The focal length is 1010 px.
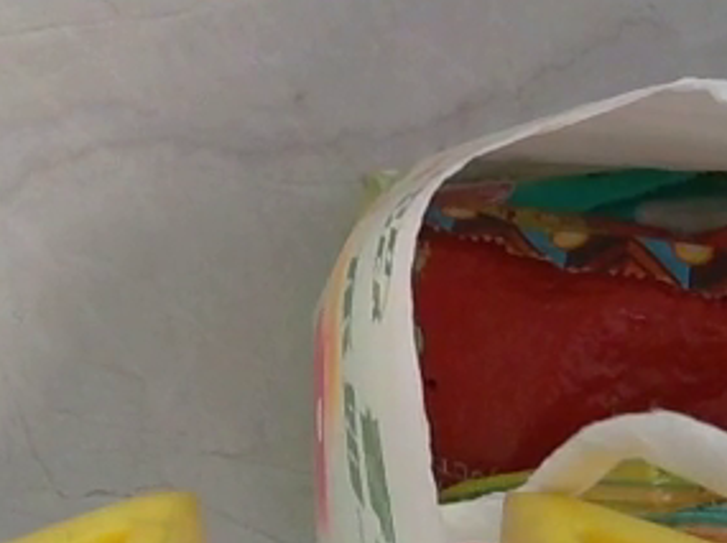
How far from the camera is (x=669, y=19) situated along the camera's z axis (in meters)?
0.397

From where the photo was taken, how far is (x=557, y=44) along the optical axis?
1.264 feet

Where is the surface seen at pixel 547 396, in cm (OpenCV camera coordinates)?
(4.0, 2.7, 22.6)

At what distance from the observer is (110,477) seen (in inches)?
13.54

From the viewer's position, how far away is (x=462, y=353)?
229mm

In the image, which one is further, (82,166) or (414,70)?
(414,70)

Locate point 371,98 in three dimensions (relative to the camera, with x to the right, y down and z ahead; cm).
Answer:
(0.3, -6.4, 36.8)

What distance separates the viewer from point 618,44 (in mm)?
391

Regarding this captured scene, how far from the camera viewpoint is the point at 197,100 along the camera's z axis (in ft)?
1.158

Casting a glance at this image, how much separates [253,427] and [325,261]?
6.3 centimetres

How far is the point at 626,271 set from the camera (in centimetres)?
22.8

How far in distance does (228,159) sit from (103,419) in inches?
3.89

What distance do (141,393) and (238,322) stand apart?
0.041 meters

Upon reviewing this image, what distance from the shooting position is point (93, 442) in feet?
1.124

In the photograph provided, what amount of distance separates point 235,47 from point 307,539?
175 mm

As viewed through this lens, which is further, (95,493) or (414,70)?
(414,70)

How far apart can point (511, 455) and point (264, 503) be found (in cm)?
15.2

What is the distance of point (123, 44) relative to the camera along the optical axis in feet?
1.140

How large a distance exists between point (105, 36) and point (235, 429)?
0.145 metres

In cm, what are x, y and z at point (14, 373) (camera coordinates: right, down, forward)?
(-11.7, 3.4, 33.7)
